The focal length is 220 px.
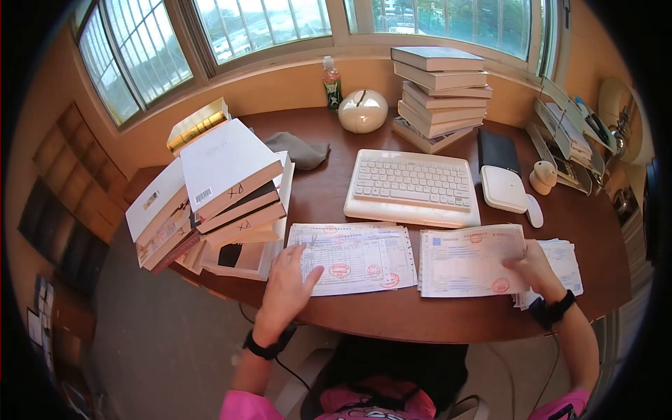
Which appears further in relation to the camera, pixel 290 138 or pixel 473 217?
pixel 290 138

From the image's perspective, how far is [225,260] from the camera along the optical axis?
1.276 feet

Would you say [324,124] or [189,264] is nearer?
[189,264]

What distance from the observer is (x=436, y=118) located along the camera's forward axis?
49.4 centimetres

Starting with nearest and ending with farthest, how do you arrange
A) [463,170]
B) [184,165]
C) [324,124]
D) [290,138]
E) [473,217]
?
[184,165] < [473,217] < [463,170] < [290,138] < [324,124]

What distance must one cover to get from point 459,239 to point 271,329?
0.398 meters

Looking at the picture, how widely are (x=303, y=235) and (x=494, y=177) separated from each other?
507 millimetres

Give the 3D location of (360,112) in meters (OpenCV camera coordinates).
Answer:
(0.087, -0.317, 0.630)

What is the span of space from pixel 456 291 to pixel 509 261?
124mm

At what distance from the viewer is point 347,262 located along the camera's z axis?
1.425ft

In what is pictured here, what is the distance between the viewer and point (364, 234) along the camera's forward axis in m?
0.462

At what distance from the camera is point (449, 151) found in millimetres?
589

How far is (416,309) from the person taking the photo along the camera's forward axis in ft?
1.159

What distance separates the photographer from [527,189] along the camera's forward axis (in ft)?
1.400

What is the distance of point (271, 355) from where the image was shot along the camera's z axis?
290mm

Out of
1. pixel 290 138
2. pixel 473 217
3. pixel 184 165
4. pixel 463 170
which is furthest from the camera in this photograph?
pixel 290 138

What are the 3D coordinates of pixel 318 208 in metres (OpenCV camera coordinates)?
(-0.036, -0.008, 0.542)

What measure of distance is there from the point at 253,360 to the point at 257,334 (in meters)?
0.054

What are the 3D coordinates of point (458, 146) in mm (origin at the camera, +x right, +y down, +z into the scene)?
(419, -218, 602)

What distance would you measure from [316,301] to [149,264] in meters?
0.398

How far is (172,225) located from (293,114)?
64.7cm

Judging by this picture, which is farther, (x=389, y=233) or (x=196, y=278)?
(x=196, y=278)

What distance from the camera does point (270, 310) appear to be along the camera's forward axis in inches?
11.42
